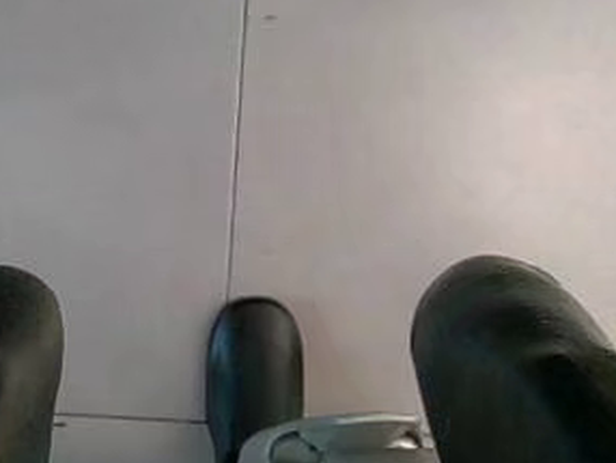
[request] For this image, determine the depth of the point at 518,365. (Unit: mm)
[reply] 82mm
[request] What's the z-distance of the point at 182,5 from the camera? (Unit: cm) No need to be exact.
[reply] 61cm
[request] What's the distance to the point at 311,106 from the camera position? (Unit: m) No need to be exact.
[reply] 0.63m
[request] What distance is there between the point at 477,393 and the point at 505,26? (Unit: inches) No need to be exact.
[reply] 23in
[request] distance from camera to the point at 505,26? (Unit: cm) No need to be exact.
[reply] 65cm
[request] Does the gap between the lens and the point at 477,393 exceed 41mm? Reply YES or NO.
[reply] YES
